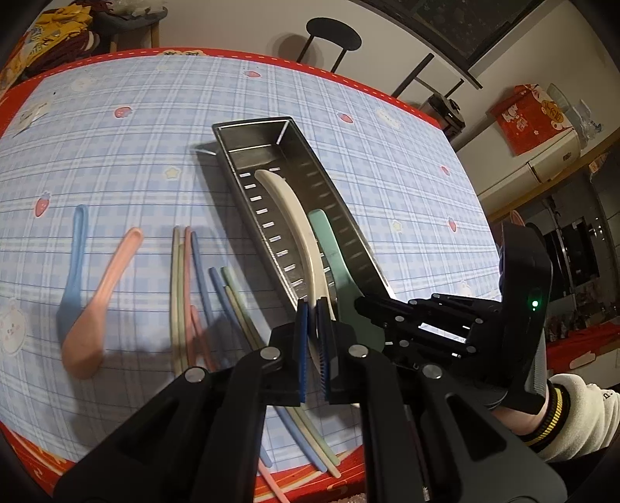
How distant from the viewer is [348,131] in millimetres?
355

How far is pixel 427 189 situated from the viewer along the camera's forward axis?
15.38 inches

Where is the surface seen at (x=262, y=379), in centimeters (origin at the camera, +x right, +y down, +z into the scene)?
(-1.5, 4.2, 6.8)

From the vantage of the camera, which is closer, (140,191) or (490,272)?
(140,191)

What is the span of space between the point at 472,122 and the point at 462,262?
73.44 inches

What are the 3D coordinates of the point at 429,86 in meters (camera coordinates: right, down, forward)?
(0.779, -1.053, 1.146)

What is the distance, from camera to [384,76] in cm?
109.5

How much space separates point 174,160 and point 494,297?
592 mm

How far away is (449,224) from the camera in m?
0.383

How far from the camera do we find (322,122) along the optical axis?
1.107 ft

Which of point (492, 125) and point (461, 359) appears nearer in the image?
point (461, 359)

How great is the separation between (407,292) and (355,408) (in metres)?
0.155

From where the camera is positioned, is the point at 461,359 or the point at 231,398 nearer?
the point at 231,398

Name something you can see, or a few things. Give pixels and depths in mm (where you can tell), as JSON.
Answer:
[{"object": "pink spoon", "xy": [97, 306]}, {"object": "checked worktop", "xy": [388, 163], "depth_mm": 367}, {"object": "cream spoon", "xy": [295, 217], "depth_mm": 125}, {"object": "blue spoon", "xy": [74, 263]}, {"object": "steel tray", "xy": [349, 228], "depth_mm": 232}]

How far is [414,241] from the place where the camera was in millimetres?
321

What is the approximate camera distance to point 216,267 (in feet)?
0.657

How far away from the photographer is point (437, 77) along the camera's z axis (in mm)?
1061

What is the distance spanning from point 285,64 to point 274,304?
460 millimetres
